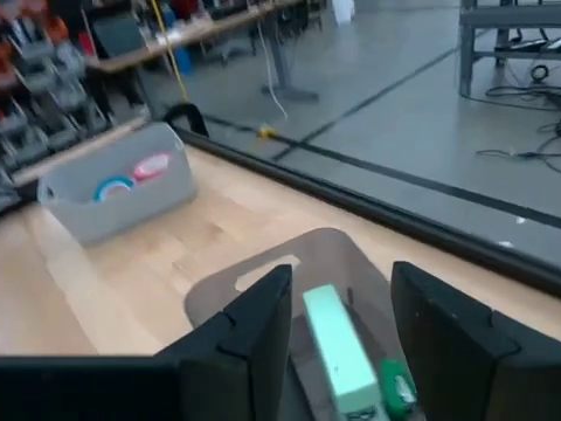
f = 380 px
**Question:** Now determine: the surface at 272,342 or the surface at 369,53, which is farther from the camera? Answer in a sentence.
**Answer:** As for the surface at 272,342 and the surface at 369,53, the farther away is the surface at 369,53.

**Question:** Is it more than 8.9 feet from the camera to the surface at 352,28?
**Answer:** yes

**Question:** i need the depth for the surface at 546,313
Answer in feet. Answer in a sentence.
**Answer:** The surface at 546,313 lies at roughly 1.0 feet from the camera.

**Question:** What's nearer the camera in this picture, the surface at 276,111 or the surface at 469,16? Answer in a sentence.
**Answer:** Comparing how far the surface at 276,111 and the surface at 469,16 are from the camera, the nearer is the surface at 469,16.

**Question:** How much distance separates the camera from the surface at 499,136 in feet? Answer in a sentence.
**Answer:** From the lens, the surface at 499,136 is about 6.8 feet away.

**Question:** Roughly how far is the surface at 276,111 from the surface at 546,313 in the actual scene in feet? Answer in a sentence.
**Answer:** The Euclidean distance from the surface at 276,111 to the surface at 546,313 measures 9.8 feet.

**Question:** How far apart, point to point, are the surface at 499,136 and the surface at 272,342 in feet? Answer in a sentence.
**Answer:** Taking depth into account, the surface at 499,136 and the surface at 272,342 are 7.8 feet apart.

